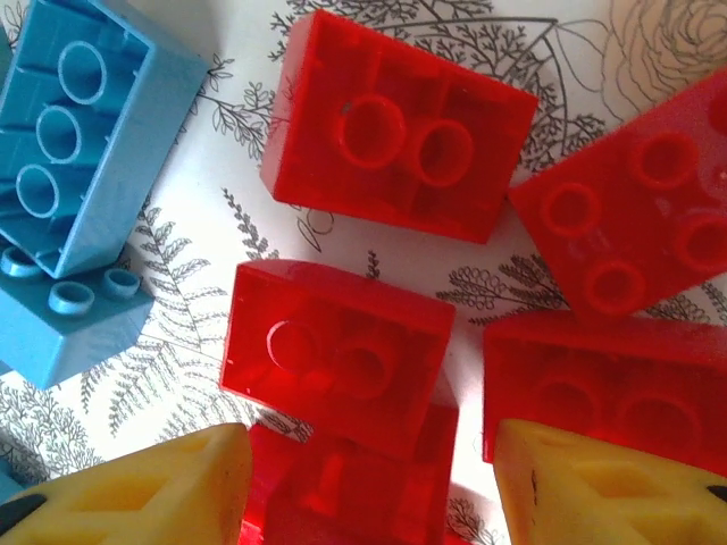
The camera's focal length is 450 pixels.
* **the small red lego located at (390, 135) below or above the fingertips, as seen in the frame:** above
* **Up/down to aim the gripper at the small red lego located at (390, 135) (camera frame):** up
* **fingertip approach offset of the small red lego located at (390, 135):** 0.016 m
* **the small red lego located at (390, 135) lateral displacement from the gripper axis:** right: 0.003 m
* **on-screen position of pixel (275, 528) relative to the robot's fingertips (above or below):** below
